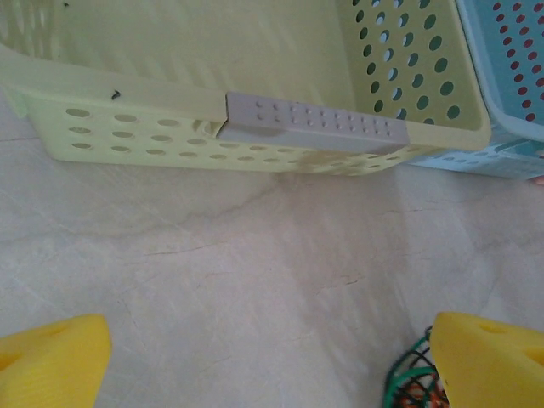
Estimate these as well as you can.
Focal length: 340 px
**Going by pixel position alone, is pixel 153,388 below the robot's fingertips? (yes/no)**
Yes

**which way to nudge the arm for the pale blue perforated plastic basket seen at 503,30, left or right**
Right

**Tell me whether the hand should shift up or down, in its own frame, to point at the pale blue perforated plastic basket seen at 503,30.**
Up

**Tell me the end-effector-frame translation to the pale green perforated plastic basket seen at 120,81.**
40mm to the left, then 63mm up, then 26mm forward

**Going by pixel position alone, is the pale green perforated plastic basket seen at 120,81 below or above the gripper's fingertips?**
Above

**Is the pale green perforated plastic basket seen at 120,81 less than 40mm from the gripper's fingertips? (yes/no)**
No

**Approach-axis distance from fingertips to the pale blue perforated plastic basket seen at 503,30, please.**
328mm

